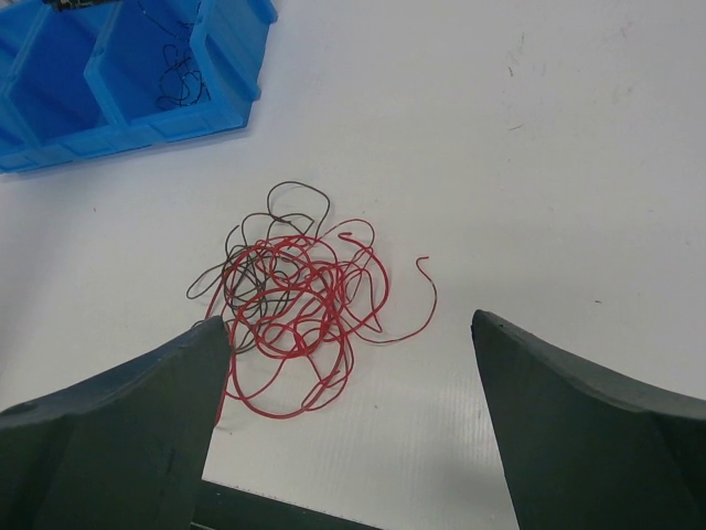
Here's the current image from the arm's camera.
Operator: How far is pixel (424, 334) from me, looking through this camera? [mm] Reply in plain English.
Robot: From the lens, pixel (424, 334) is about 350 millimeters away.
Operator: Depth difference? pixel (99, 264) vs. the table at (530, 210). [mm] Reply in plain English.
Robot: The extra depth of pixel (99, 264) over the table at (530, 210) is 162 millimeters.
Operator: I want to know how far pixel (641, 56) is from the camera. [mm] Reply in plain English.
Robot: The depth of pixel (641, 56) is 375 millimeters.
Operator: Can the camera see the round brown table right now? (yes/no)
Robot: no
